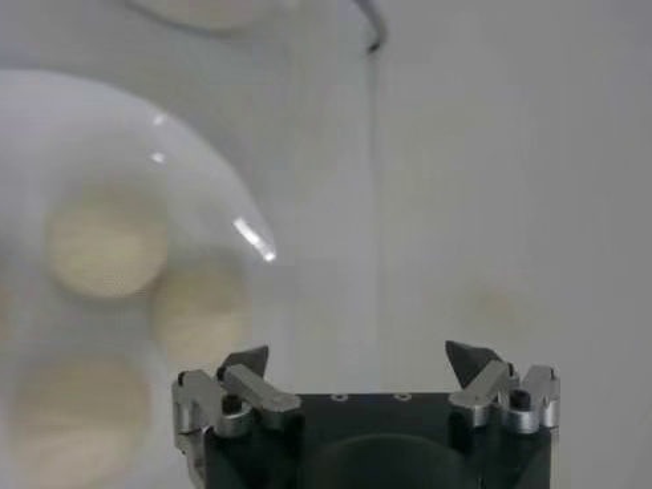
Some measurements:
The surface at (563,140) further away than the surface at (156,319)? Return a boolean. True
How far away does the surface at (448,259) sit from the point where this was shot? Approximately 48.3cm
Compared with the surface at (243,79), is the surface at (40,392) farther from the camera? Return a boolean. False
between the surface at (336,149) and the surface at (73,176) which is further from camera The surface at (336,149)
